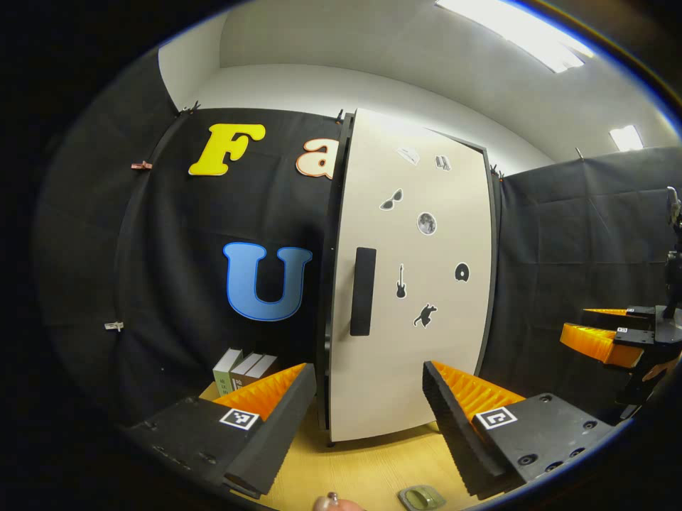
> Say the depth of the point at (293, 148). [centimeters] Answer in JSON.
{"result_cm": 87.8}
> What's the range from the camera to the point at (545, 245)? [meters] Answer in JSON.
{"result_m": 0.857}
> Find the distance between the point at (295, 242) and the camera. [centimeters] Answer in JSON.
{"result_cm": 86.0}
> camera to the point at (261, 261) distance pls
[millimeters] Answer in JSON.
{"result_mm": 810}
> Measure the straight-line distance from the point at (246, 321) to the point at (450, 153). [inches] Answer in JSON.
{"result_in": 34.8}
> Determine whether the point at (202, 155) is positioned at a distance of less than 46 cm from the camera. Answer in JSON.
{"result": false}
